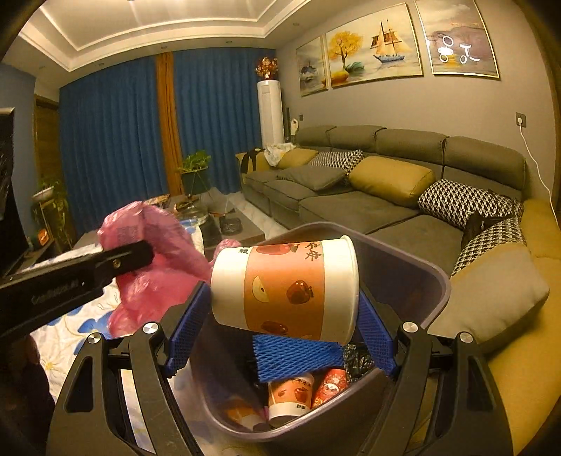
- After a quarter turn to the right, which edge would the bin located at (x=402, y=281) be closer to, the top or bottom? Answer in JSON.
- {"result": "bottom"}
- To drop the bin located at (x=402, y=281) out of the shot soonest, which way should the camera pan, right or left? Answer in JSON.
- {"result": "left"}
